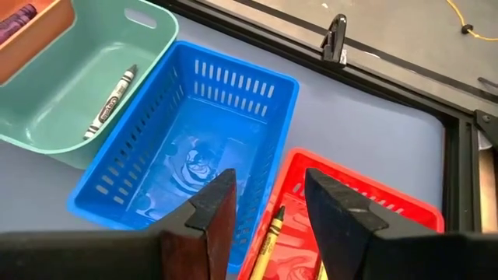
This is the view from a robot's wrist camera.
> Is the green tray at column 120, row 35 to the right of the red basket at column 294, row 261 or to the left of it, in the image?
left
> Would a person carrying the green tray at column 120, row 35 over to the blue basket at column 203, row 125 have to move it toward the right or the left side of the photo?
right
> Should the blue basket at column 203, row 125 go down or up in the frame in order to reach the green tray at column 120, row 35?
up
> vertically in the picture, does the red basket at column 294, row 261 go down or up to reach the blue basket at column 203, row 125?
up
